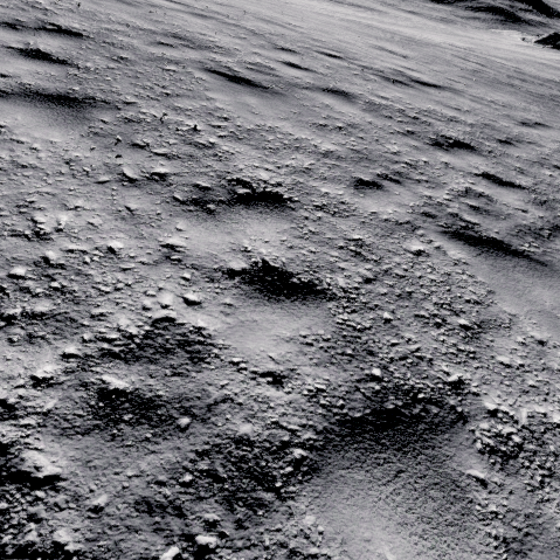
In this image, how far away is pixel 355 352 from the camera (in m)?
2.27

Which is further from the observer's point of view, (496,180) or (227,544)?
(496,180)

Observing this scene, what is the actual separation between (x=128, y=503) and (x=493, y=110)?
31.8ft

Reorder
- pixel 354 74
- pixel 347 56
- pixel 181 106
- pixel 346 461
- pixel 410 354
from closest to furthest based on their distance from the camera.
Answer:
1. pixel 346 461
2. pixel 410 354
3. pixel 181 106
4. pixel 354 74
5. pixel 347 56

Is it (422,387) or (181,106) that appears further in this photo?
(181,106)

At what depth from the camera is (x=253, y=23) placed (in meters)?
8.90

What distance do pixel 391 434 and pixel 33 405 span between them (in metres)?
1.70

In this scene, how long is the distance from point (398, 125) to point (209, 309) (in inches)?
192

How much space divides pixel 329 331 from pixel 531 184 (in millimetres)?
4681

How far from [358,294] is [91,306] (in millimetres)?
1702

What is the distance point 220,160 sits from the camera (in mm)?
3644

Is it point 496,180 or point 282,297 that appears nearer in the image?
point 282,297

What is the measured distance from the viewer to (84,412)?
167cm

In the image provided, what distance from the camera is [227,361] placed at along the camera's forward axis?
6.65 feet

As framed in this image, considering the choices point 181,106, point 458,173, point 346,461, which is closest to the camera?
point 346,461

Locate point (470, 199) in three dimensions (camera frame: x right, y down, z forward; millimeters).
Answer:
(2258, -945, 4364)

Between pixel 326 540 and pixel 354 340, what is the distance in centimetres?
112

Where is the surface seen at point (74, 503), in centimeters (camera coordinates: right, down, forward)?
(-78, 85, 142)

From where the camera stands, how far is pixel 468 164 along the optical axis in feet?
17.2

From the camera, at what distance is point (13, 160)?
2901 millimetres

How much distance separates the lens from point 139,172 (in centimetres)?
318

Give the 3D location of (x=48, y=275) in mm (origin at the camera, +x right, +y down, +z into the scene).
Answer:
(-1313, -21, 2189)

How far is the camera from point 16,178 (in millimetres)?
2759
